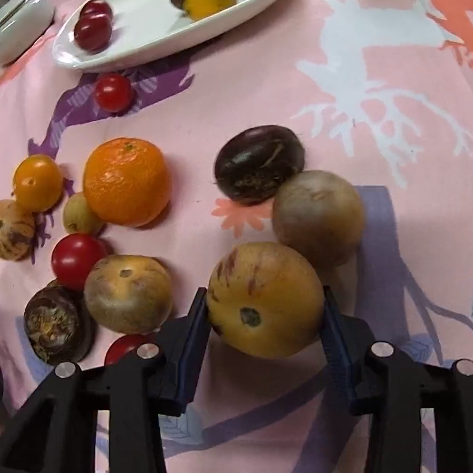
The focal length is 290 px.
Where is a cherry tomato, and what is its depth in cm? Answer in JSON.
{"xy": [75, 255], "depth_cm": 12.3}
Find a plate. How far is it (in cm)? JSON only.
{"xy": [152, 29], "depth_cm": 21.1}
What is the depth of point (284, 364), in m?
0.118
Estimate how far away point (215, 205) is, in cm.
14.8
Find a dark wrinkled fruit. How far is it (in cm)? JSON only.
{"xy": [263, 156], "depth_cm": 11.4}
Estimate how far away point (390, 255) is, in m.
0.128
